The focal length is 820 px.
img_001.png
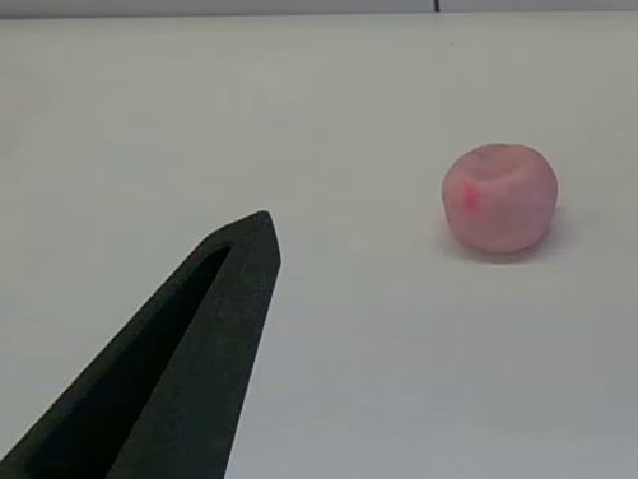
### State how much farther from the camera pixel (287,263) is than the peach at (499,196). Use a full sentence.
The offset in depth of pixel (287,263) relative to the peach at (499,196) is 5.9 cm.

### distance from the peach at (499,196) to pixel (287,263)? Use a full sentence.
The estimated distance from pixel (287,263) to the peach at (499,196) is 12.3 cm.

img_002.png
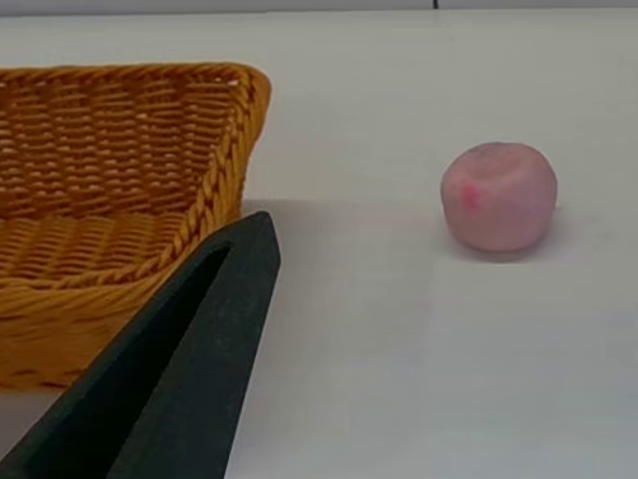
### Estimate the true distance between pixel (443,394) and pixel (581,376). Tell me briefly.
Straight-line distance, pixel (443,394) to pixel (581,376): 6.1 cm.

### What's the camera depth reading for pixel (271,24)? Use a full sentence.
The z-distance from the camera to pixel (271,24) is 72.3 cm.

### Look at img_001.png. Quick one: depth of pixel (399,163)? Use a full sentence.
Measured from the camera, pixel (399,163) is 51.6 cm away.

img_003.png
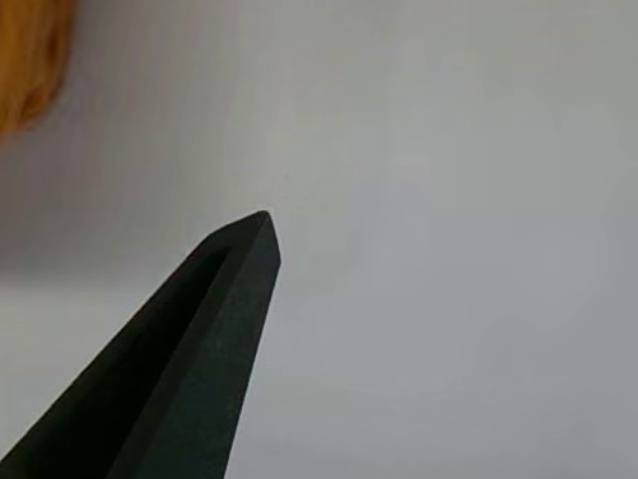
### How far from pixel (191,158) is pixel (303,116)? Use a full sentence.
The vector from pixel (303,116) to pixel (191,158) has a length of 4.2 cm.

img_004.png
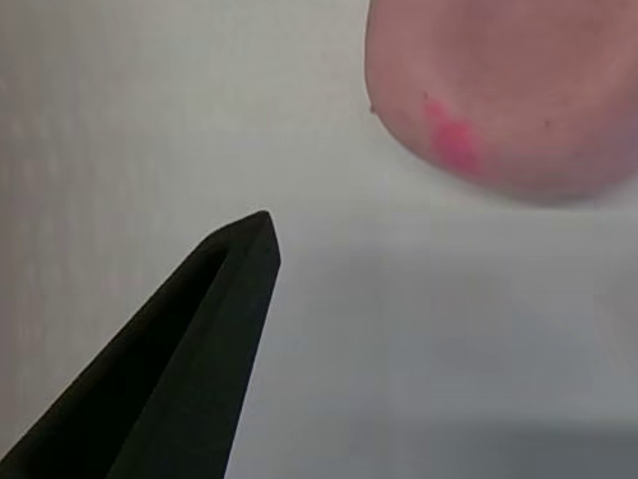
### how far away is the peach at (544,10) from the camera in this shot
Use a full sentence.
The photo places the peach at (544,10) at a depth of 14.6 cm.

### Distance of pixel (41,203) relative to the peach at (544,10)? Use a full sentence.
As the crow flies, the peach at (544,10) to pixel (41,203) is 13.9 cm.

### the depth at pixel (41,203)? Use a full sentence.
Measured from the camera, pixel (41,203) is 22.8 cm away.

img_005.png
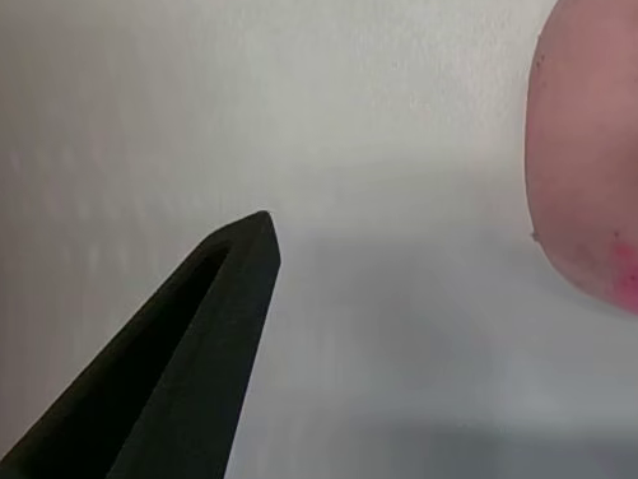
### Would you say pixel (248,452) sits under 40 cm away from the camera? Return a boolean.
True

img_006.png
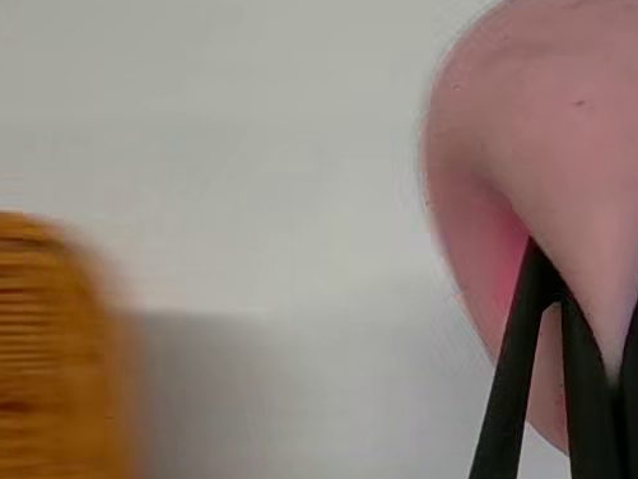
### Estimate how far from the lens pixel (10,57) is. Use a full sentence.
The camera's distance to pixel (10,57) comes out to 33.1 cm.

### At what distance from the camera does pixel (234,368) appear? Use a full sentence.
Pixel (234,368) lies at roughly 28.4 cm from the camera.

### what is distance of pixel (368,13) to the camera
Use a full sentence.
The z-distance from the camera to pixel (368,13) is 31.4 cm.

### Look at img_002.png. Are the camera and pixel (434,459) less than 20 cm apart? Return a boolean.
False

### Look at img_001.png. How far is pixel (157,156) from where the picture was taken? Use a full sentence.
Pixel (157,156) lies at roughly 57.0 cm from the camera.

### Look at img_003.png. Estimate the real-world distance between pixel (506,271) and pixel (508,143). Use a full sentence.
The distance separating pixel (506,271) and pixel (508,143) is roughly 4.7 cm.

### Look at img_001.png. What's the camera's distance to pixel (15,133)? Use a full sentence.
Pixel (15,133) appears at a camera distance of 62.7 cm.

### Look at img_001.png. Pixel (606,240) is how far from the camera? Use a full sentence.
The camera depth at pixel (606,240) is 42.1 cm.

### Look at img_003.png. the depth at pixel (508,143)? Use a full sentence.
Pixel (508,143) is at a depth of 29.3 cm.

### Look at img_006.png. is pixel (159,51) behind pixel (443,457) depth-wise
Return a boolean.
True

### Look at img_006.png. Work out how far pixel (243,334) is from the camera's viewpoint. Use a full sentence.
The depth of pixel (243,334) is 28.7 cm.

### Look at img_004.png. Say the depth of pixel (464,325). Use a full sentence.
In camera coordinates, pixel (464,325) has a depth of 20.1 cm.

